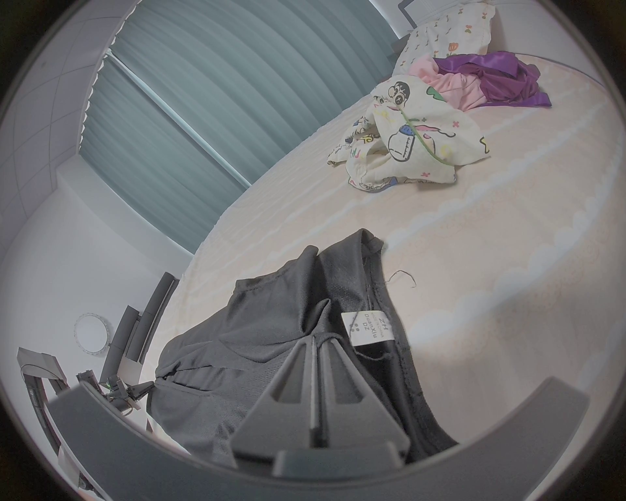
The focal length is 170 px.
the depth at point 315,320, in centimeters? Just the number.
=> 11.0
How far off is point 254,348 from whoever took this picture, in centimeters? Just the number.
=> 13.6
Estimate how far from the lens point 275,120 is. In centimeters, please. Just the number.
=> 113.1
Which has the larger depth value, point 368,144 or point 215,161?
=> point 215,161
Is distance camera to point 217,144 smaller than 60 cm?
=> Nope.
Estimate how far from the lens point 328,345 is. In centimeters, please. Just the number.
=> 7.9
